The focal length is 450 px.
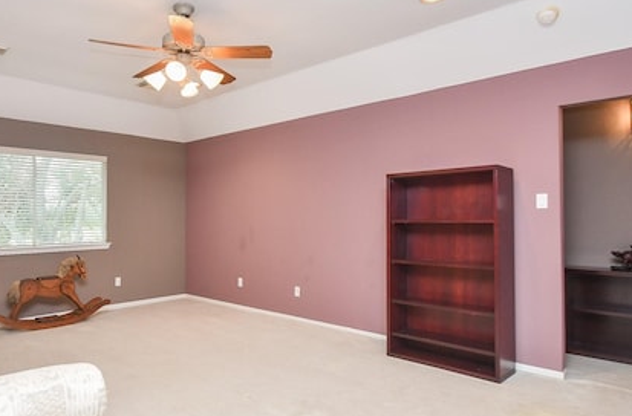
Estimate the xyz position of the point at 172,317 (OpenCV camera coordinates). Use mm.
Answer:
(-1761, 1329, 5294)

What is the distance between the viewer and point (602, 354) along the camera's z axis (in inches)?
162

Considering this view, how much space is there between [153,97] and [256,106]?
1.40 metres

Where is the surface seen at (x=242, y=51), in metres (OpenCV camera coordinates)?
(-0.51, -1.08, 3.05)

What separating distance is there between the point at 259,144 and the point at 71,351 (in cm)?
315

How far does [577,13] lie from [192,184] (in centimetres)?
499

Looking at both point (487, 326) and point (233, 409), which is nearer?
point (233, 409)

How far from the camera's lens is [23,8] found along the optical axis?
3208 mm

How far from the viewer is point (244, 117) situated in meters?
5.71

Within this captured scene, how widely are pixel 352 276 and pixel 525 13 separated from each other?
2785mm

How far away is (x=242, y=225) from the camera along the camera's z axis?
587cm

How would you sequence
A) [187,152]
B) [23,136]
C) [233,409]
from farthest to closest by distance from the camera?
[187,152]
[23,136]
[233,409]

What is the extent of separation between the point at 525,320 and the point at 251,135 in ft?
12.2

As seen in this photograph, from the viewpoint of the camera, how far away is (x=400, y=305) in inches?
166

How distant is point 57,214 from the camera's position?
5267mm

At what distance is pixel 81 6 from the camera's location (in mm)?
3225

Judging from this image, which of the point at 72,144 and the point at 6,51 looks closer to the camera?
the point at 6,51

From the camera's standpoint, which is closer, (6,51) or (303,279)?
(6,51)

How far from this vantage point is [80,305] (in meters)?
5.04

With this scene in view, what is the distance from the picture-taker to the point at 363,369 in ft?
12.0

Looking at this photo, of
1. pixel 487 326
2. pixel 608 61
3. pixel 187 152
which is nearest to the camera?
pixel 608 61

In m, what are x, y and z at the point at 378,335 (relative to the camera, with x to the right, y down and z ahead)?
(0.61, 1.29, 4.61)

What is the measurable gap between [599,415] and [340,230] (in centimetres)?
269
